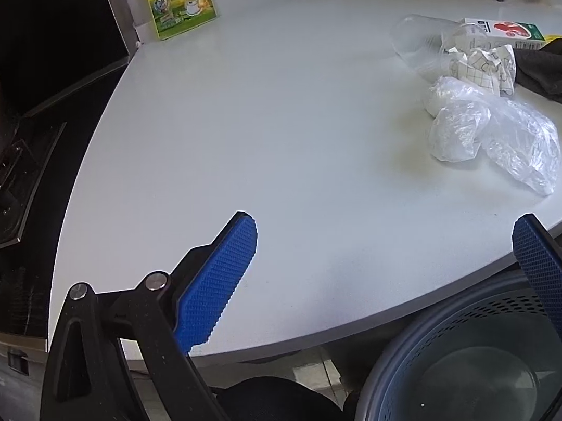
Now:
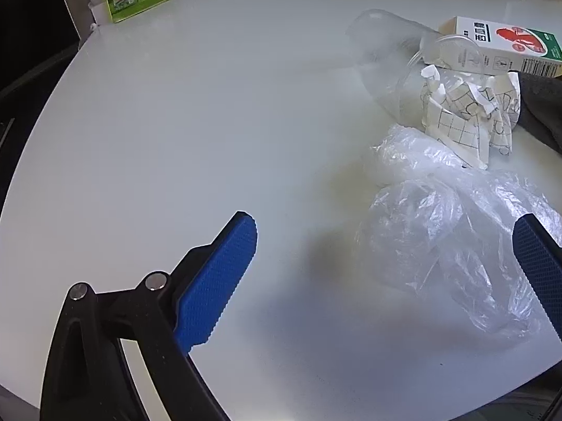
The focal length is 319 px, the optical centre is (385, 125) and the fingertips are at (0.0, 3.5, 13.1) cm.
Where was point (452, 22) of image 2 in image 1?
[461, 22]
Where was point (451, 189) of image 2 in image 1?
[482, 102]
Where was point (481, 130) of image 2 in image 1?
[493, 78]
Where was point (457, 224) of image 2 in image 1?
[489, 120]
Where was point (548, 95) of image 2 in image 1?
[533, 59]
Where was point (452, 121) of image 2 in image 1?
[474, 73]
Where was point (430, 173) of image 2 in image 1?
[467, 96]
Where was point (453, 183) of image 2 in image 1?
[482, 100]
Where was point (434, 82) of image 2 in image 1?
[459, 54]
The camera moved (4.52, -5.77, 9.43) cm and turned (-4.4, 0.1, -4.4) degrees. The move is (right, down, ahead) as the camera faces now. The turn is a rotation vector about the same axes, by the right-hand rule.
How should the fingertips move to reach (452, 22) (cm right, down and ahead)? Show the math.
Match in image 1: (461, 22)
Lens distortion: too large to triangulate
Depth ≈ 27.7 cm
Right of the camera ≈ 6.1 cm
Down from the camera ≈ -9.4 cm
Offset = (right, down, depth) - fingertips = (6.1, -9.4, 27.7) - (0.0, 3.5, 13.1) = (6.1, -12.9, 14.6) cm
Is that point where the fingertips would close? no
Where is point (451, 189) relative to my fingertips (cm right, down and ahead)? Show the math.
Match in image 1: (482, 102)
Lens distortion: small
Without the rotation = (482, 102) rotated by (4.4, -0.1, 4.4) degrees = (485, 85)
Parallax in y = 85 - 189 = -104 px
Pixels from centre = 85 - 125 = -40 px
Depth = (focal length * move down - pixels from centre * move ahead) / parallax = (319 * (-5.77) - (-40) * 9.43) / (-104) = (-1840.63 - (-377.2)) / (-104) = -1463.43 / (-104) = 14.1 cm
Right of the camera = (x - centre x) * depth / focal length = (451 - 385) * 14.1 / 319 = 2.9 cm
Down from the camera = (y - centre y) * depth / focal length = (189 - 125) * 14.1 / 319 = 2.8 cm
Offset = (right, down, depth) - fingertips = (2.9, 2.8, 14.1) - (0.0, 3.5, 13.1) = (2.9, -0.7, 1.0) cm
Is that point where the fingertips would close? maybe
